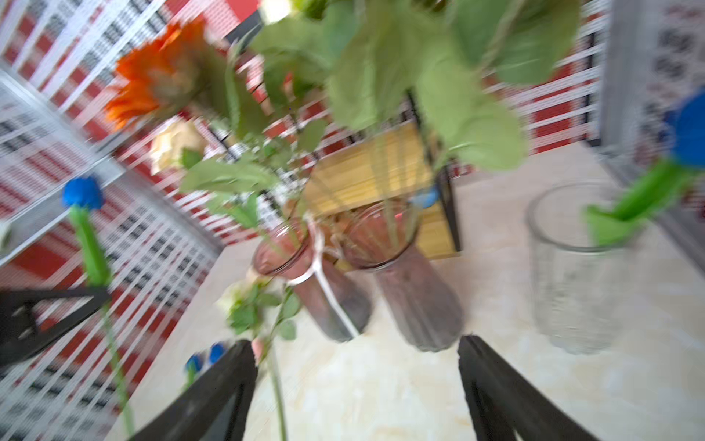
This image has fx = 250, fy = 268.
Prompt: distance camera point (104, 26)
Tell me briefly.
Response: Point (104, 26) is at a depth of 50.8 cm.

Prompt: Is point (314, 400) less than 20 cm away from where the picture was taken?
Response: No.

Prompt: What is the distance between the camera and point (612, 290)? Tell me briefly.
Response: Point (612, 290) has a depth from the camera of 21.4 cm.

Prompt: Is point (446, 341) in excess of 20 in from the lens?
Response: No.

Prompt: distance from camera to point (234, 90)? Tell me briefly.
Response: Point (234, 90) has a depth from the camera of 18.6 cm.

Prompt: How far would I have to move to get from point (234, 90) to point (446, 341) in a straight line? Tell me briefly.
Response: As the crow flies, point (234, 90) to point (446, 341) is 37.7 cm.

